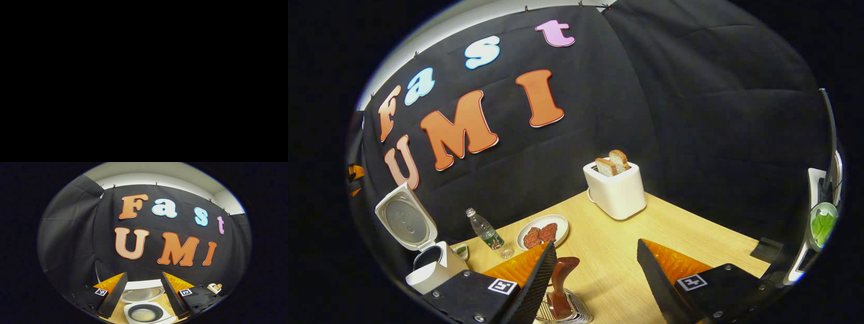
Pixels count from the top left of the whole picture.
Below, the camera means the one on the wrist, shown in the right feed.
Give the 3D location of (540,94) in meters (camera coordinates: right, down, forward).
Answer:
(-0.163, -0.335, 0.682)

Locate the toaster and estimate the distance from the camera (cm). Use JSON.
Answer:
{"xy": [616, 191], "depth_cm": 39.8}

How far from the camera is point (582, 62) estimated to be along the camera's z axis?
2.315ft

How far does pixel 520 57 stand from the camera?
24.37 inches

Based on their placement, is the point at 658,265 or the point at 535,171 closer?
the point at 658,265

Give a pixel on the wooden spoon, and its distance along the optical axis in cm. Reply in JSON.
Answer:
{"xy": [560, 286], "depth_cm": 16.2}

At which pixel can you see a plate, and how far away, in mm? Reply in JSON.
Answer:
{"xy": [562, 227], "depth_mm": 502}

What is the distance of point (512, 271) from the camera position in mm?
86

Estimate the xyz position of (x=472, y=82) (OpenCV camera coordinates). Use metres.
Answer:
(-0.484, -0.408, 0.576)

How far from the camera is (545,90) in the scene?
2.251 feet

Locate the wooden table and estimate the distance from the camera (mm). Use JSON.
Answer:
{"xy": [618, 270], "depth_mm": 274}

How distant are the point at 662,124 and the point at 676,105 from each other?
0.470ft

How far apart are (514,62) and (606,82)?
1.508ft

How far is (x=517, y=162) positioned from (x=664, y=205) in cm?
59.8

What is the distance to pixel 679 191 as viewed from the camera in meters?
0.749

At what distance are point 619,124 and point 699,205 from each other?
2.015 ft

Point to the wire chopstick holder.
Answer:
(567,313)

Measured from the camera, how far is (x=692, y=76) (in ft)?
1.603

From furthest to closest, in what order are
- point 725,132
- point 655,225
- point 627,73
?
point 627,73 → point 725,132 → point 655,225

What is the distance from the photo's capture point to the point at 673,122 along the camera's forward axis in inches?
26.53

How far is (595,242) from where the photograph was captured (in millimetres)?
391

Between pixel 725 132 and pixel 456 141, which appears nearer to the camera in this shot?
pixel 725 132
